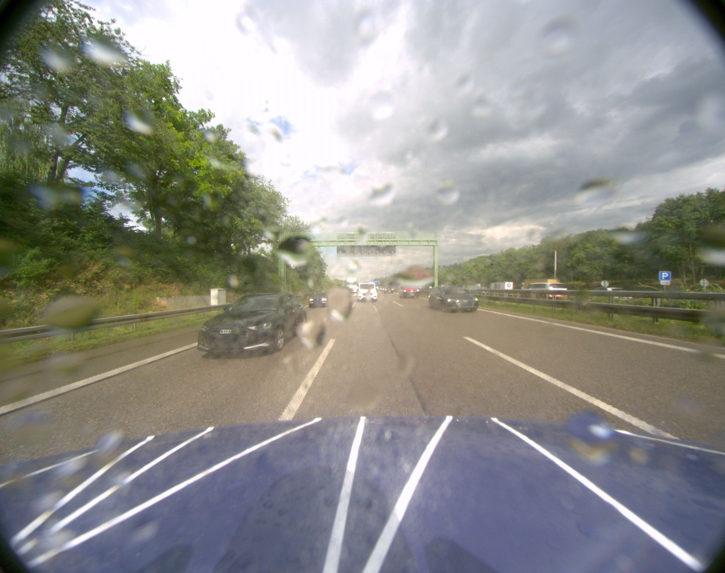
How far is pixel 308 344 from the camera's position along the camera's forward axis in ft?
24.6

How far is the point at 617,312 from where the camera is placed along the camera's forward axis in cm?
823

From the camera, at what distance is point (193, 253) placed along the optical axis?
76.2 feet

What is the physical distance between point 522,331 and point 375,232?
87.7 ft

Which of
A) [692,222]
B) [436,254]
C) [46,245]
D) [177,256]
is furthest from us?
[692,222]

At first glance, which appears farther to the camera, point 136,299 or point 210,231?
point 210,231

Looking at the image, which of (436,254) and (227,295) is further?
(436,254)

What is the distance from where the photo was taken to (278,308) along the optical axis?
25.1 ft

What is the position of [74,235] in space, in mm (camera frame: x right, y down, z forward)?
(-15600, -2888, 13730)

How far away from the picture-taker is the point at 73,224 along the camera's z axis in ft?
44.2

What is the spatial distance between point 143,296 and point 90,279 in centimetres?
218

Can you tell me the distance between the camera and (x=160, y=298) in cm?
1479

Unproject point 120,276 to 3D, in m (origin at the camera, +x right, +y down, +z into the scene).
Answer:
(-13.26, -0.71, 13.86)

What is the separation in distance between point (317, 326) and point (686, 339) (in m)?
10.9

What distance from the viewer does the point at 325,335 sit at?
874 cm

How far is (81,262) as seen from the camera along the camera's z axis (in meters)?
13.0

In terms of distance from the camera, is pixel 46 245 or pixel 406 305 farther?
pixel 406 305

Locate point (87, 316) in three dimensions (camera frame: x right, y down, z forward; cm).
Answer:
(-1164, 115, 1074)

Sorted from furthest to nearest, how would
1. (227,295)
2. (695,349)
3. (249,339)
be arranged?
(227,295) → (695,349) → (249,339)

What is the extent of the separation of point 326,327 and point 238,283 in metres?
16.8

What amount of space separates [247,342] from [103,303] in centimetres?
1206

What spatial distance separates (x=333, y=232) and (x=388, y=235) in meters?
7.34

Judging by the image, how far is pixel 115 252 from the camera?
15391mm
